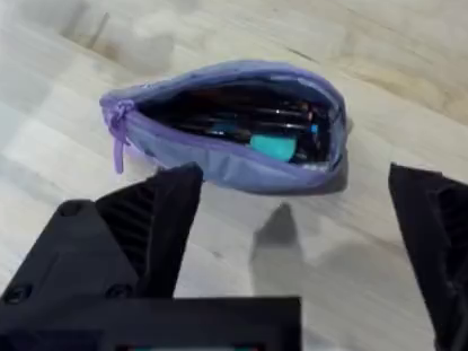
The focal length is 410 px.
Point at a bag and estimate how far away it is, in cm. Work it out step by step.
Position in the image: (239, 168)
Opposite edges: (107, 122), (346, 129)
Apparent size = sqrt((346 - 107)**2 + (129 - 122)**2) = 239 px
True size ~ 19.1 cm
Depth = focal length * true size / apparent size = 410 * 19.1 / 239 = 32.8 cm
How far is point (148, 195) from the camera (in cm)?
17.1
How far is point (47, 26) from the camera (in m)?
0.456
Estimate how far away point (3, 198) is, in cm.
41.6
